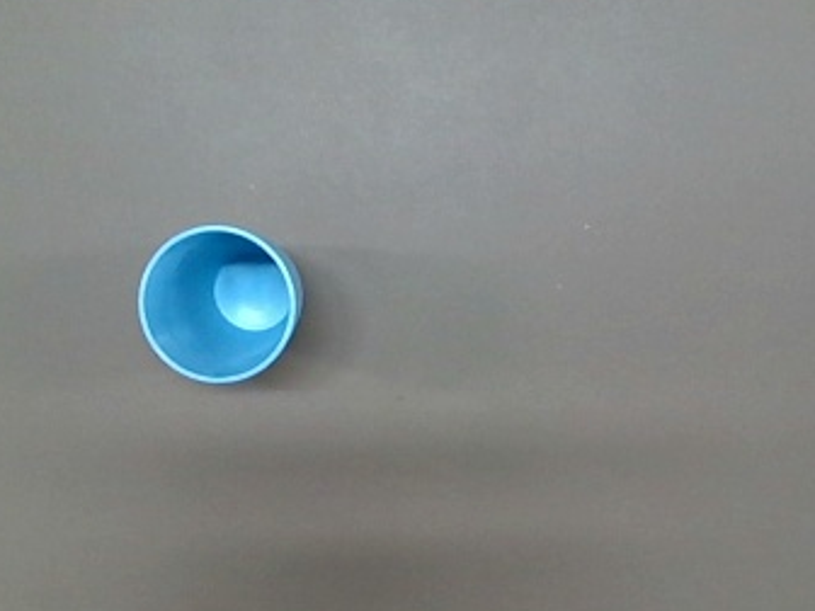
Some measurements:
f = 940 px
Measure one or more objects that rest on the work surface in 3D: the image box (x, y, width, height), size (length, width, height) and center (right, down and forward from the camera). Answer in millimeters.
- blue plastic cup: [138, 225, 165, 158]; [83, 82, 51]; [-106, -3, 551] mm

